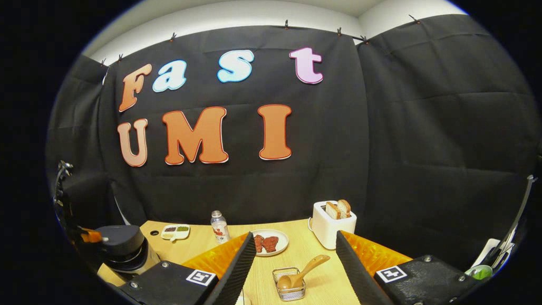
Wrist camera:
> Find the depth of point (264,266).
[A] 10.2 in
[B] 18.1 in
B
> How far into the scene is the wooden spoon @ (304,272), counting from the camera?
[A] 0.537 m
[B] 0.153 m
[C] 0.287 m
C
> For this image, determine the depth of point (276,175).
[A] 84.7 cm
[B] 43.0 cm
A
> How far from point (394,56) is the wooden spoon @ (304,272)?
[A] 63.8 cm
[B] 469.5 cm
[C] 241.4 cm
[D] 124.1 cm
D
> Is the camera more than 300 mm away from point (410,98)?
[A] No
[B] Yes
B
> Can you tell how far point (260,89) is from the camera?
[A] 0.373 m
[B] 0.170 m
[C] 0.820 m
C
